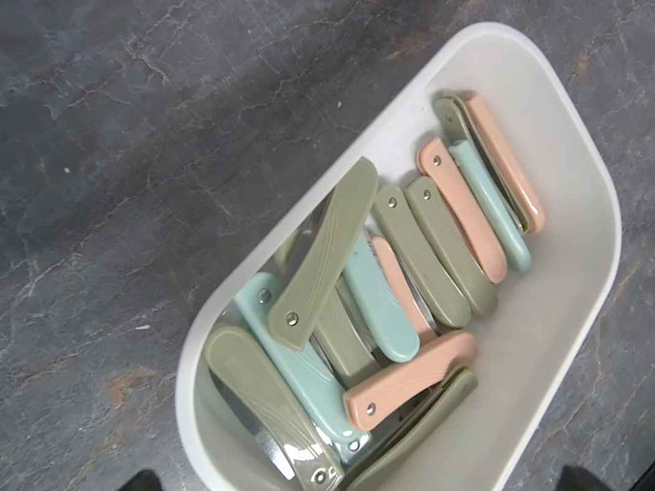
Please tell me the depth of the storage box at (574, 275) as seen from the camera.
25.6 centimeters
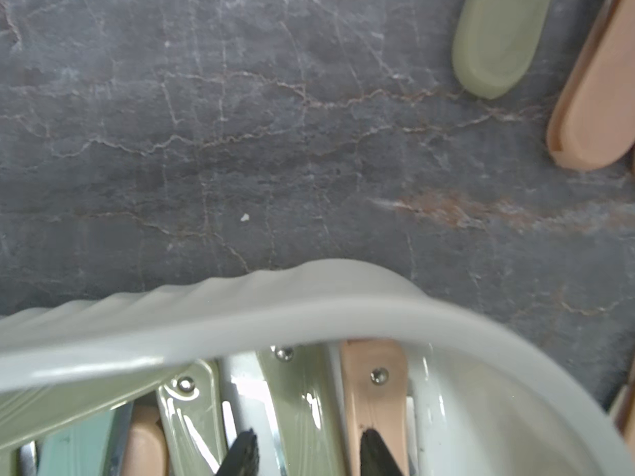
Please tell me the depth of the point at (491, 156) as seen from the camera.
11.3 centimeters
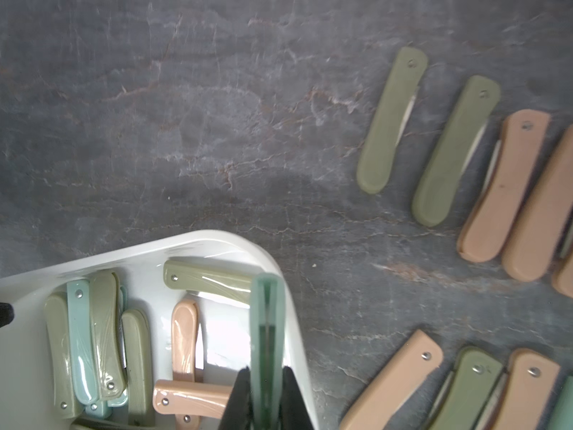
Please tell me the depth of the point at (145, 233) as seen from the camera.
20.9 centimeters
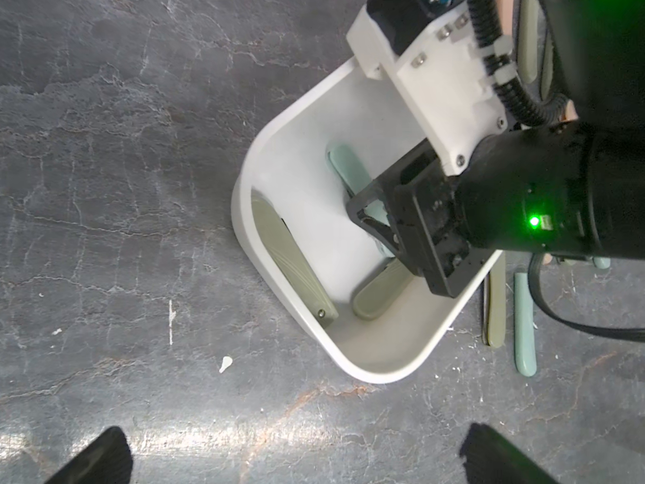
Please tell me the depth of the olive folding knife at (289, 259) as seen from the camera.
23.0 centimeters
